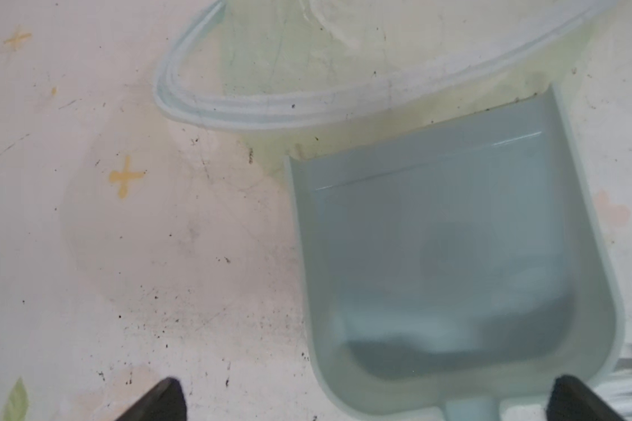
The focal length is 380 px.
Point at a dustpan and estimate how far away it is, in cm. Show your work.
Pixel: (463, 296)
Endpoints: (315, 371), (616, 290)
Apparent size = √((616 − 315)² + (371 − 290)²) = 312 px
Actual size ≈ 12.9 cm
Depth = focal length × actual size / apparent size = 380 × 12.9 / 312 = 15.7 cm
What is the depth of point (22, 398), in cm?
21.0
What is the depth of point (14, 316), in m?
0.220
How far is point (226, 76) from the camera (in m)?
0.215
